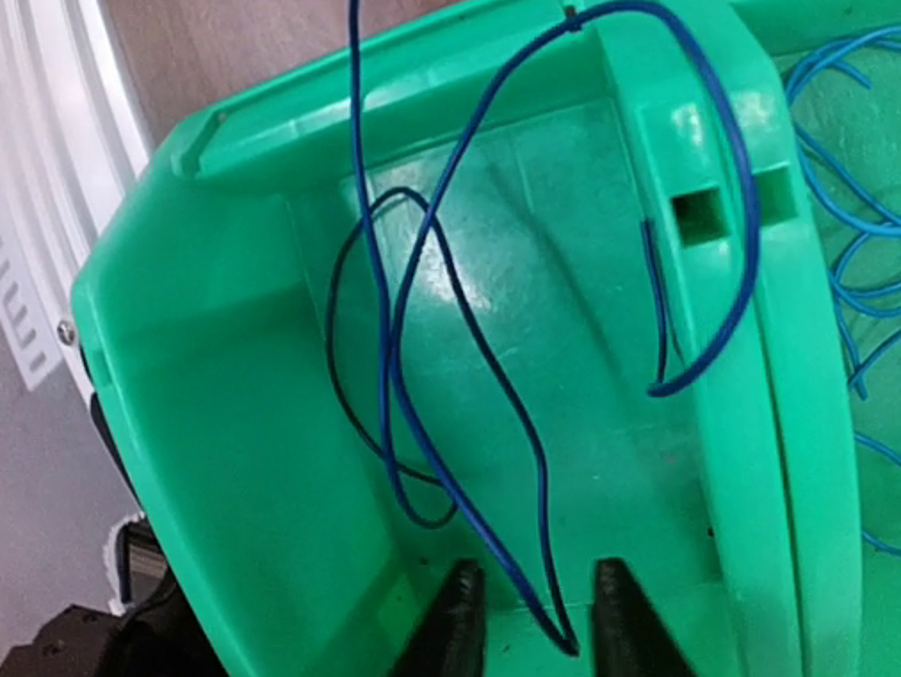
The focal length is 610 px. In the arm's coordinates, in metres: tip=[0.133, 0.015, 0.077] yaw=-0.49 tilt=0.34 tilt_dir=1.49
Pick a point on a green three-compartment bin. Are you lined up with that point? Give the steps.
Green three-compartment bin: at (730, 487)
Going straight down, the gripper lands at: (572, 436)
Gap right in the image ≈ 0.029 m
Gap up in the image ≈ 0.024 m, ignoring height (the point only appears below the landing spot because of the viewpoint)
Image right, in the arm's axes = (cos(yaw), sin(yaw)) = (cos(-0.49), sin(-0.49)) = (0.882, -0.471)
Image up, in the arm's axes = (-sin(yaw), cos(yaw)) = (0.471, 0.882)
Move = gap right · image right + gap up · image up = 0.029 · (0.882, -0.471) + 0.024 · (0.471, 0.882) = (0.037, 0.008) m
Target = tip + move = (0.133, 0.015) + (0.037, 0.008) = (0.170, 0.023) m
Length of the move = √(0.037² + 0.008²) = 0.038 m
Lined up (within 0.02 m)? 0.038 ≥ 0.02, so no
